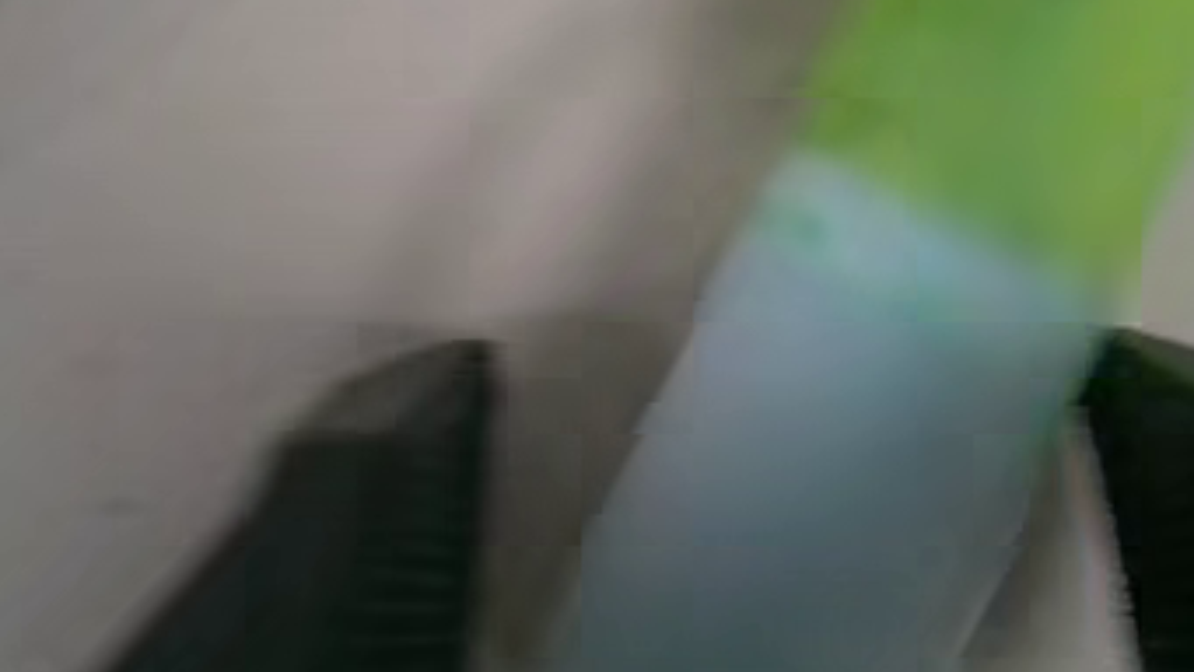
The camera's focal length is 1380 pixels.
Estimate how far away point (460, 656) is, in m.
0.089
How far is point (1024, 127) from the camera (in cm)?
9.6
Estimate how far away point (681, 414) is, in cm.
9.2
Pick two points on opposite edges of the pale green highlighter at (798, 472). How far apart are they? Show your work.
Actual size ≈ 2.6 cm
Edge pixels: (653, 410), (1007, 561)
Size in pixels = √((1007 − 653)² + (561 − 410)²) = 385 px
